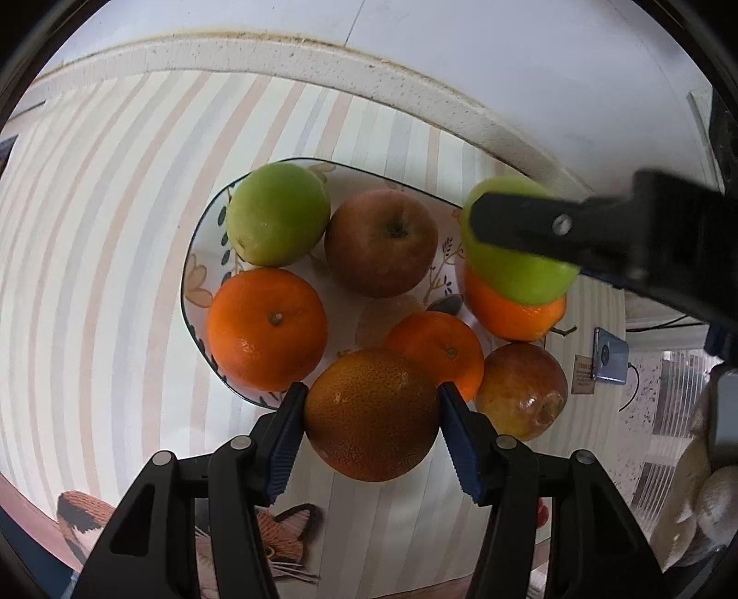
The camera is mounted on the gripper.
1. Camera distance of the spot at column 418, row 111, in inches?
8.9 in.
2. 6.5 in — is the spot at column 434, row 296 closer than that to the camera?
No.
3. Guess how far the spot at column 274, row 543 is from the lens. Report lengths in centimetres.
15.3 cm.
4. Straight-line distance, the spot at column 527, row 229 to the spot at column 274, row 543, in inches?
9.7 in.
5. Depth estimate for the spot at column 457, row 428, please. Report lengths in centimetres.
8.7 cm.
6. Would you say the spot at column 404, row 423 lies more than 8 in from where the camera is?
No.
